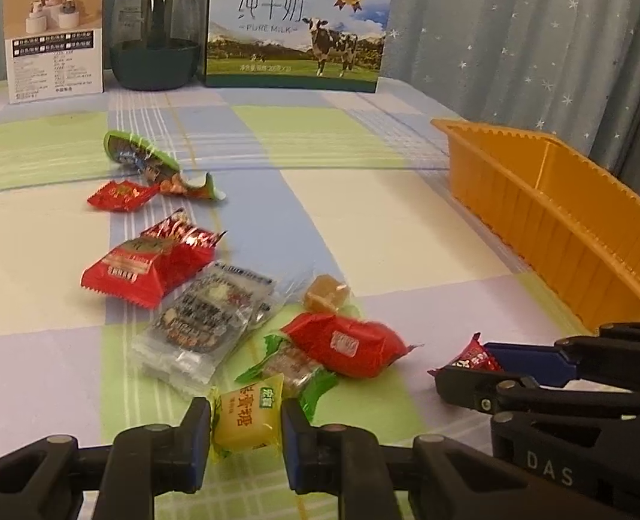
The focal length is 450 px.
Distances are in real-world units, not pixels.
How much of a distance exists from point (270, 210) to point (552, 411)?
0.836ft

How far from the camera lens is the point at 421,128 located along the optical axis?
1.909ft

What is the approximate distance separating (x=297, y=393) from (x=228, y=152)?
28.0cm

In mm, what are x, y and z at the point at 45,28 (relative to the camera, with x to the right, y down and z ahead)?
(-334, -312, 439)

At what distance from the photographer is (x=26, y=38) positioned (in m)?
0.433

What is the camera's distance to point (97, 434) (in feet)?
0.546

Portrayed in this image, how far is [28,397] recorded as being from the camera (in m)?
0.170

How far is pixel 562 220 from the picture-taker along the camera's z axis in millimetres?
285

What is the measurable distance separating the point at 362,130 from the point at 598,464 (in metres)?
0.474

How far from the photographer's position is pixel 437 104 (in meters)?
0.724

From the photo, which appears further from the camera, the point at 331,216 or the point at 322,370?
the point at 331,216

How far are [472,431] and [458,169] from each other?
0.261 meters

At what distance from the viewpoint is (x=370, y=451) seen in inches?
3.49

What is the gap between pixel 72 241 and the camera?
26.8cm

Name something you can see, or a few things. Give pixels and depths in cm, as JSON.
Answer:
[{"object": "yellow sweet", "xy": [245, 415], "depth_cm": 14.6}]

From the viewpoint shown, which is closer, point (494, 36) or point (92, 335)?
point (92, 335)

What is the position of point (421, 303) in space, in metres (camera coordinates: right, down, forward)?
(0.066, 0.027, 0.284)

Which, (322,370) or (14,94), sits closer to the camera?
(322,370)
